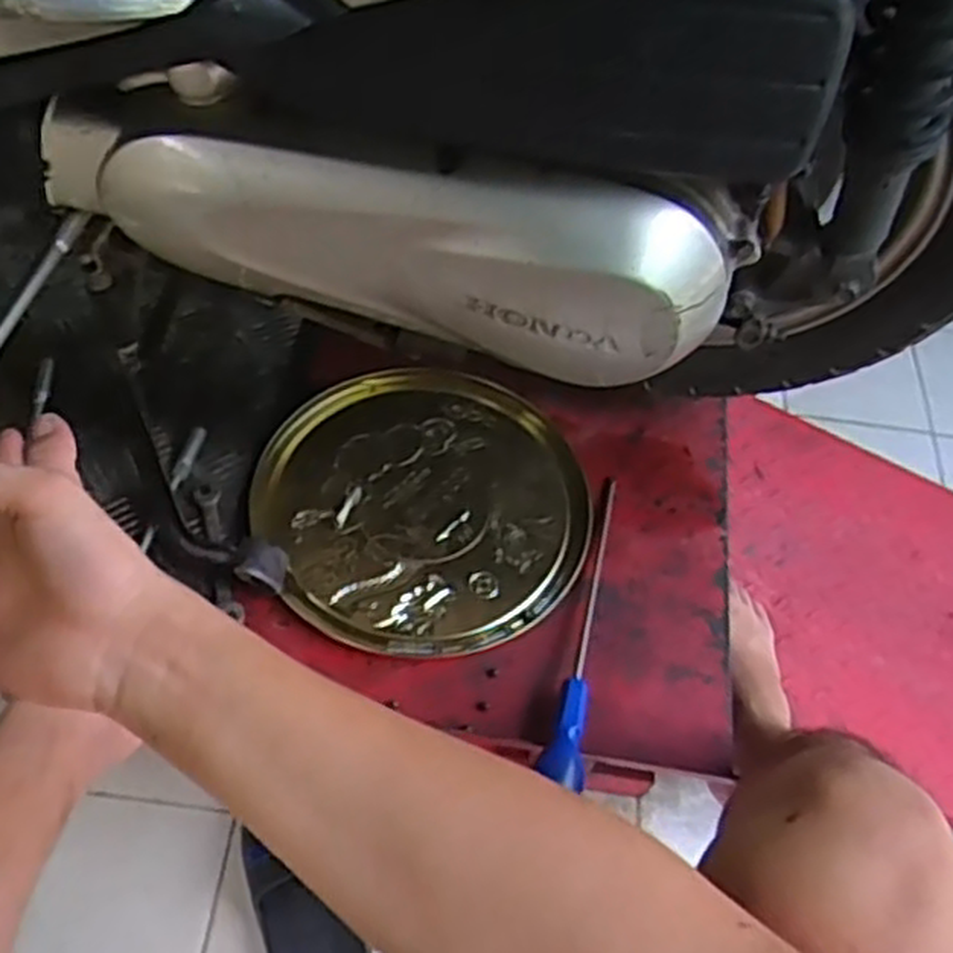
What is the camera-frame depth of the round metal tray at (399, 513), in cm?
72.4
